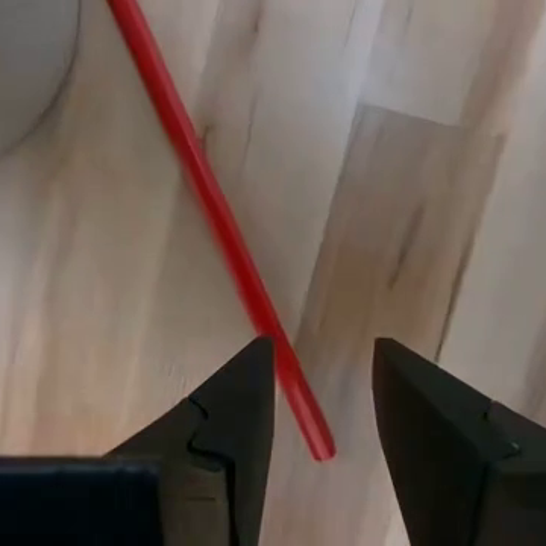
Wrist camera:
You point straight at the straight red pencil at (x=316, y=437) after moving 1 millimeter left and 41 millimeters down.
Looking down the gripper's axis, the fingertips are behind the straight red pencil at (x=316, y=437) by 26 millimeters.
